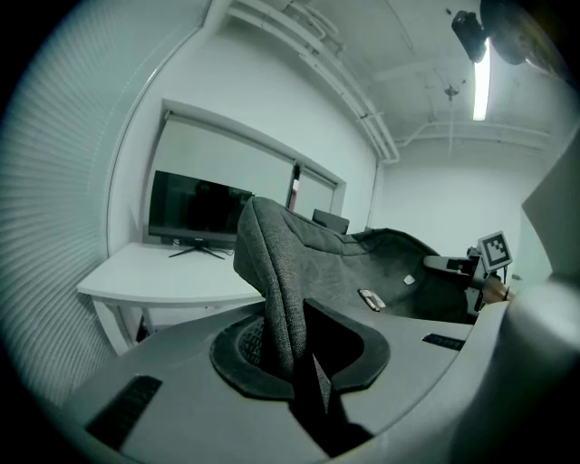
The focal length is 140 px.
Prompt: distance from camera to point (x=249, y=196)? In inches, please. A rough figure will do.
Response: 34 inches

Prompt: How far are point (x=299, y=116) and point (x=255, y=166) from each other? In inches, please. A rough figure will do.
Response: 28 inches

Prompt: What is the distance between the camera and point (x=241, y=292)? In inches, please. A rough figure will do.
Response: 21 inches

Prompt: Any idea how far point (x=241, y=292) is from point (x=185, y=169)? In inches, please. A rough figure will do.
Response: 39 inches

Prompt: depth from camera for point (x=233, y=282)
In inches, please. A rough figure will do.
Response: 24 inches

